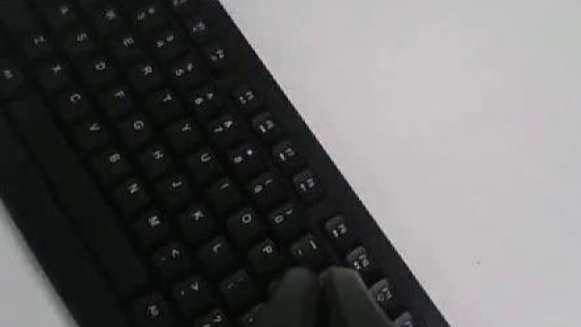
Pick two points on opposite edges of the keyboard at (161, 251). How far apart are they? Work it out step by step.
Real size ≈ 14.6 cm
Edges: (72, 314), (318, 141)
Size in pixels = √((318 − 72)² + (314 − 141)²) = 301 px
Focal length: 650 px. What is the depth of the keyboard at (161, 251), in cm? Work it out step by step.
Distance from the camera = focal length × real size ÷ size in pixels = 650 × 14.6 ÷ 301 = 31.5 cm
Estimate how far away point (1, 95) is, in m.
0.326
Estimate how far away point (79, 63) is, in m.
0.336
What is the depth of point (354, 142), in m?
0.361
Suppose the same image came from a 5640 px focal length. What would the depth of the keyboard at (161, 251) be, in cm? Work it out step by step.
Distance from the camera = focal length × real size ÷ size in pixels = 5640 × 14.6 ÷ 301 = 273.6 cm
